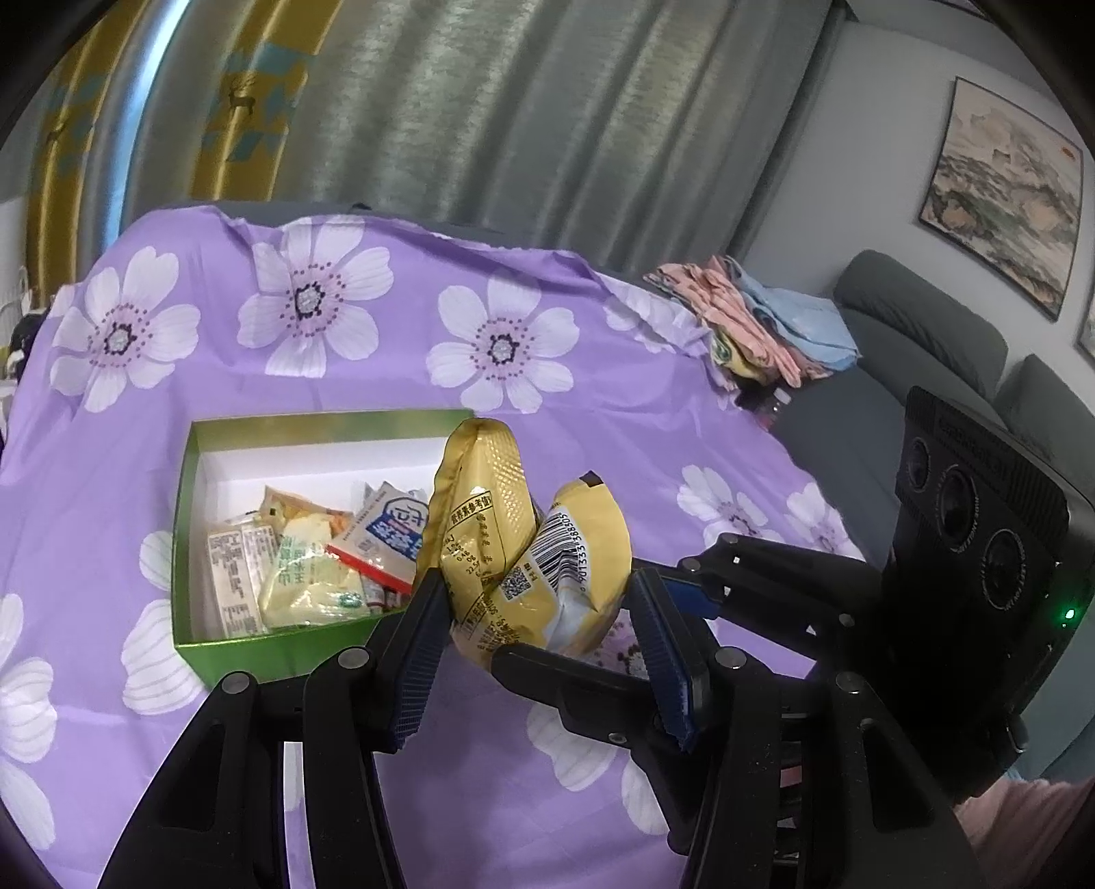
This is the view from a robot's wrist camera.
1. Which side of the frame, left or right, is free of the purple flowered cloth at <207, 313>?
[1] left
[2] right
2
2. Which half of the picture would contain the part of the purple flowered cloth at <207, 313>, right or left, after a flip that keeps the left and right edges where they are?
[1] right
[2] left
2
